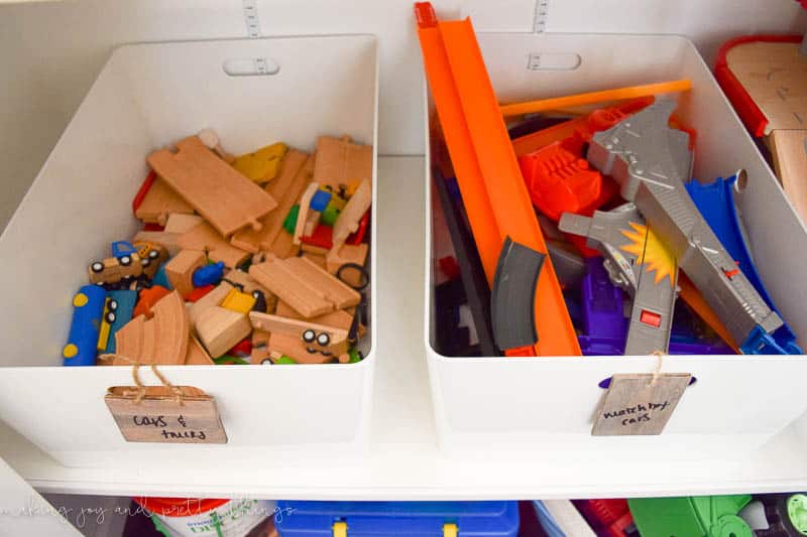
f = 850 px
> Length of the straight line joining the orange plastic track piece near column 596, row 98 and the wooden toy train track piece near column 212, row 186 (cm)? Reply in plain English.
The direct distance between the orange plastic track piece near column 596, row 98 and the wooden toy train track piece near column 212, row 186 works out to 42.2 centimeters.
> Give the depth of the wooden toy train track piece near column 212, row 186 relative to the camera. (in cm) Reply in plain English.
In camera coordinates, the wooden toy train track piece near column 212, row 186 has a depth of 92.2 centimeters.
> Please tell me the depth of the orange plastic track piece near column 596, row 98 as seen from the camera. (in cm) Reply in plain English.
The depth of the orange plastic track piece near column 596, row 98 is 90.6 centimeters.
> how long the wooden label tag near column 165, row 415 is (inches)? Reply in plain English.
From one end to the other, the wooden label tag near column 165, row 415 is roughly 3.7 inches.
